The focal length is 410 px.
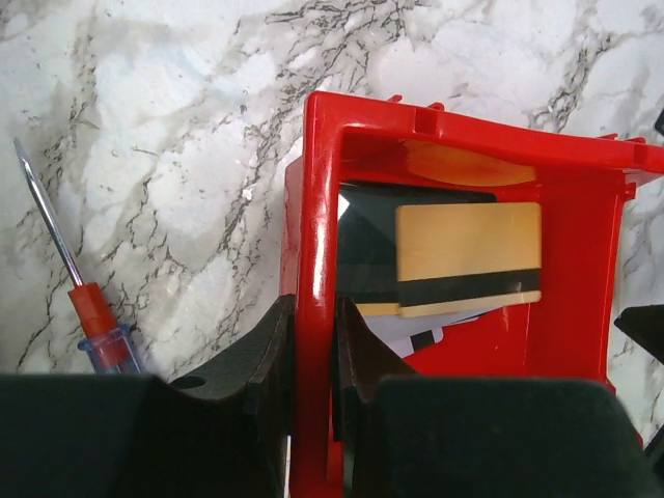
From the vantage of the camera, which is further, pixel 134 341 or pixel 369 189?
pixel 134 341

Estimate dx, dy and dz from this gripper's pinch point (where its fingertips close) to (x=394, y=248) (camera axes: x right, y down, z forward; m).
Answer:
(0.035, -0.021, 0.043)

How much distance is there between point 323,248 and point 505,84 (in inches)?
7.53

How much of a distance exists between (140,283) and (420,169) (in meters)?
0.154

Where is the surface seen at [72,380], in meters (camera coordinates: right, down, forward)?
(-0.022, 0.011, 0.034)

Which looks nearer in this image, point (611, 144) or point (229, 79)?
point (611, 144)

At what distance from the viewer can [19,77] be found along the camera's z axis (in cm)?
19.8

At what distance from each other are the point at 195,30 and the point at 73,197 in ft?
0.351

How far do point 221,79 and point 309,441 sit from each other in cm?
18.4

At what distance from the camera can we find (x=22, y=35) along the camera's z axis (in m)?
0.197

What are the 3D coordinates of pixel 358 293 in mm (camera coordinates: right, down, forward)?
(11, 18, 190)

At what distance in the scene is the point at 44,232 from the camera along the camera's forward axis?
204mm

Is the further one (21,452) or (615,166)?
(615,166)

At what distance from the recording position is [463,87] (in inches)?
9.36

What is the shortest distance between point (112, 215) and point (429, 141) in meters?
0.167

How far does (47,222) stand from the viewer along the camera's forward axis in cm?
19.6

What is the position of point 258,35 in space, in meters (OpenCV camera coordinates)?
(-0.041, -0.117, 0.216)

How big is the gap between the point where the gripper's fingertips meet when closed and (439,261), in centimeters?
7.7

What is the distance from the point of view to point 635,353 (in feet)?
0.885

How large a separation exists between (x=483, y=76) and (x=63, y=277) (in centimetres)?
25.8

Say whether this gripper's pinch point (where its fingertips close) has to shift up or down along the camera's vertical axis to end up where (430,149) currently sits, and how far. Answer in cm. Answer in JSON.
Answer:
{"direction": "up", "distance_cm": 5.3}

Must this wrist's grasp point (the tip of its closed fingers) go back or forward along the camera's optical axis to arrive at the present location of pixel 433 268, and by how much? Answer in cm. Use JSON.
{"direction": "forward", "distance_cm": 4.9}

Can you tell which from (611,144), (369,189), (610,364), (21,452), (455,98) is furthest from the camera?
(610,364)

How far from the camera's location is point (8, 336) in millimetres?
204

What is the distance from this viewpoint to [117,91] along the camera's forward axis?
0.206m

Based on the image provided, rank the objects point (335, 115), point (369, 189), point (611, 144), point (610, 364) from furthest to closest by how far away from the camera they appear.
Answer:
1. point (610, 364)
2. point (369, 189)
3. point (611, 144)
4. point (335, 115)

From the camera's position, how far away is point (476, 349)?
0.220m
